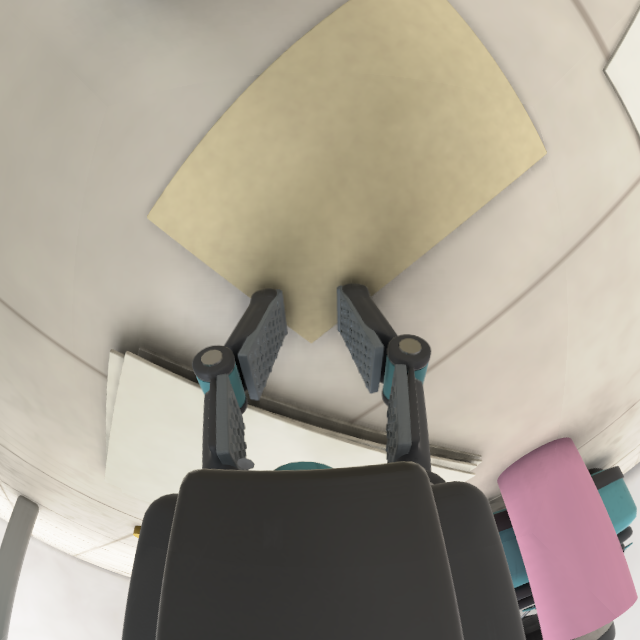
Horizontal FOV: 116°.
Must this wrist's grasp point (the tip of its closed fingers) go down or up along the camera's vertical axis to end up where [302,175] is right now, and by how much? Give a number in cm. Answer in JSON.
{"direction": "up", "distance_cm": 5.6}

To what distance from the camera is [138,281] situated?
136 millimetres

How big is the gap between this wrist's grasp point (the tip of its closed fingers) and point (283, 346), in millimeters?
34

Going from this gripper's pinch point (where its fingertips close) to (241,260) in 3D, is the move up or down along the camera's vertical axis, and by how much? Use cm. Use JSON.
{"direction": "up", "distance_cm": 2.7}

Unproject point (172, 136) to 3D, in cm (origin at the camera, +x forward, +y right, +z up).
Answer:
(9.9, -5.7, 7.2)

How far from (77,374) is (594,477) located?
659 mm

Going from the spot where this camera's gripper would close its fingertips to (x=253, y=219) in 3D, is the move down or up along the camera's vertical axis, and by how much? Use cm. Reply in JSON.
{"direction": "up", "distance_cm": 4.2}

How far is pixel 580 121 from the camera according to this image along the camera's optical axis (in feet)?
0.302

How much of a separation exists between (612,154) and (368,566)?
0.202m

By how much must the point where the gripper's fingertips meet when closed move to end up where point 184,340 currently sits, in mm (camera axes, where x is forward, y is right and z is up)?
(22, -69, -9)

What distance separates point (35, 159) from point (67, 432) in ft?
0.815

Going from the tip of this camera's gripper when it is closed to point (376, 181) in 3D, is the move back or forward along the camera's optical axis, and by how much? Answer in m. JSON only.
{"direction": "back", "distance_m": 0.024}

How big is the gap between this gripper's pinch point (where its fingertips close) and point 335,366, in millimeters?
46

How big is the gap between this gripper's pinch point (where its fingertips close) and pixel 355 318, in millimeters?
24

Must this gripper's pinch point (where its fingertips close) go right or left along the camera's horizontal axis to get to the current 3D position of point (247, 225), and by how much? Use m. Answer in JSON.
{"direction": "left", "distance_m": 0.025}

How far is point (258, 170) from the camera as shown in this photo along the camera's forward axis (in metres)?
0.108

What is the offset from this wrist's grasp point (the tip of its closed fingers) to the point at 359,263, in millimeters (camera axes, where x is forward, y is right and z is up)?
(-2, 21, 26)

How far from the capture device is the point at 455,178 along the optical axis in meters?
0.112

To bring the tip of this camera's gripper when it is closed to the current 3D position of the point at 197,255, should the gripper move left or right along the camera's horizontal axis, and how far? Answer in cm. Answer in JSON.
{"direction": "left", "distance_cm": 4.9}

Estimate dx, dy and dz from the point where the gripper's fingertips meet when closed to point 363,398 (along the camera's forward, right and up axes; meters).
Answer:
(0.056, 0.031, -0.047)
